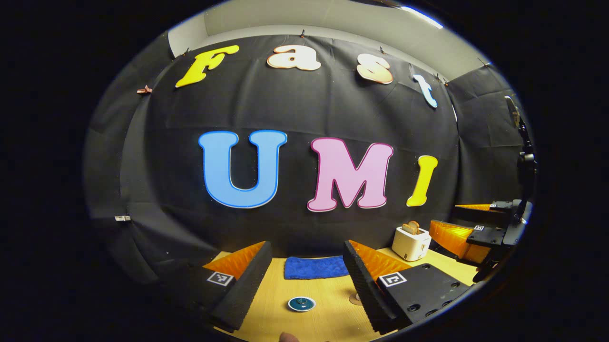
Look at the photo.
From this vantage point, how far off is the white toaster at (411,242), in centimetres? Just the number.
50.5
Calculate the distance from the spot at (355,70) to the white toaster at (411,242). Use centimetres. Just the number.
95.9
Compared to the folded blue cloth at (316,268), how much farther from the lens is the spot at (428,210), in centimetres? Just the number.
8.6
How far is the spot at (318,76) located from the folded blue cloth at (316,268), in centimetres? Just the number.
93.4
distance the spot at (428,210) and the spot at (329,237)
Use centimetres. Just the number.
59.6
Find the depth of the spot at (377,80). Use centimetres. Just the number.
54.7
From this vantage point, how far off is the spot at (355,70), in centimetres? Just the number.
53.6
